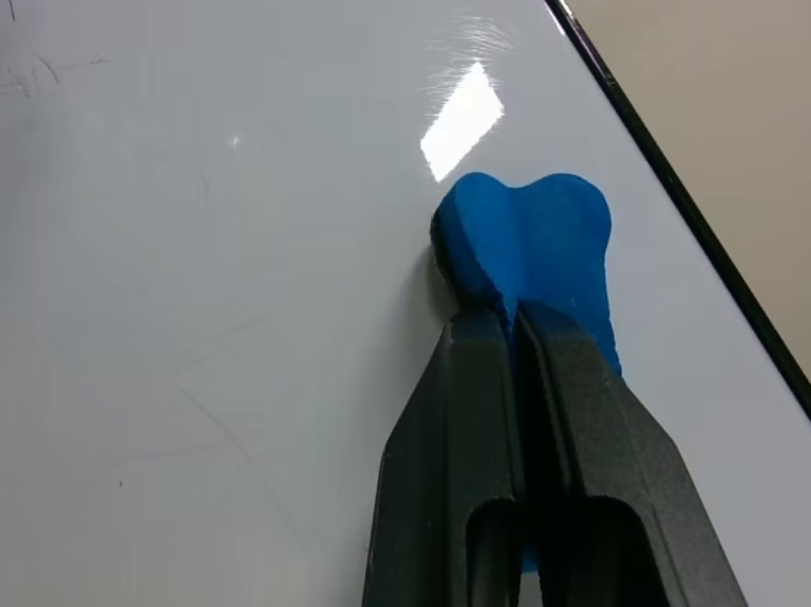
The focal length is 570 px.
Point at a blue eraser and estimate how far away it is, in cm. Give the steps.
Position in the image: (529, 242)
Edges: (450, 280), (604, 269)
Span in the image = √((604 − 450)² + (280 − 269)²) = 154 px
Real span ≈ 3.0 cm
Depth = focal length × real span / span in the image = 570 × 3.0 / 154 = 11.1 cm
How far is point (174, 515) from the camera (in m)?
0.10
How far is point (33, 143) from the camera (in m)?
0.13
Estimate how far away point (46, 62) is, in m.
0.14
